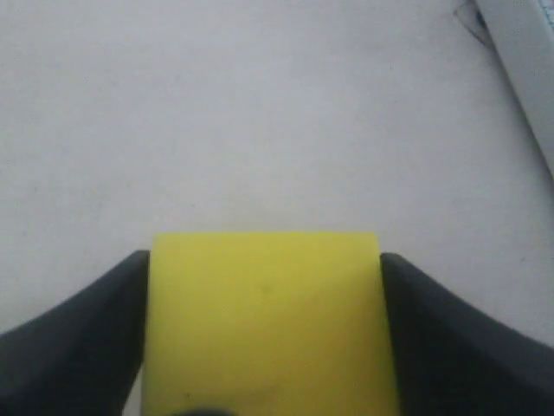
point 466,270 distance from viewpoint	0.186 m
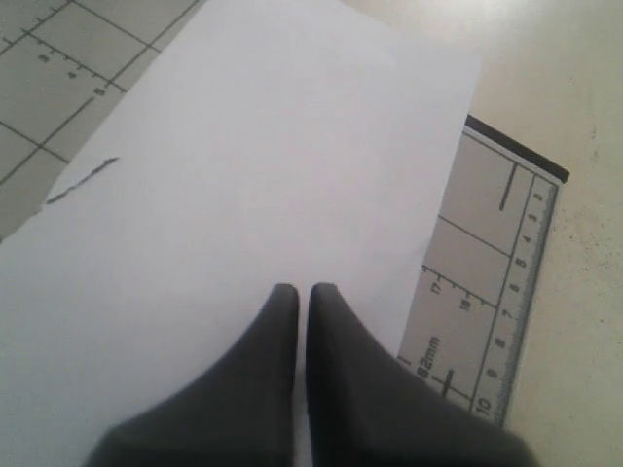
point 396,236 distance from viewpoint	0.162 m
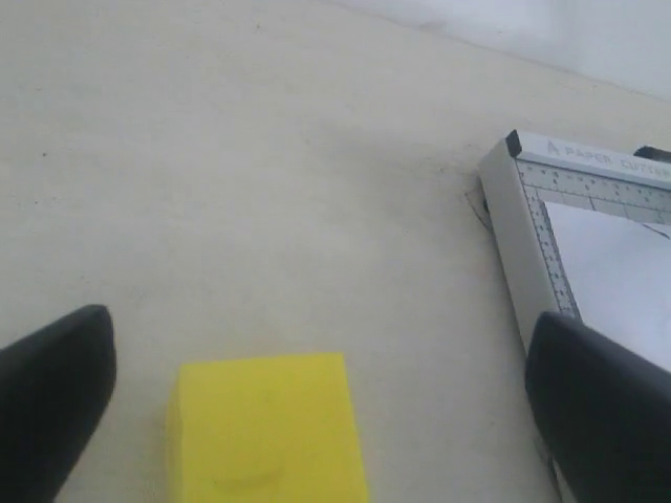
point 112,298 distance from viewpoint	0.249 m
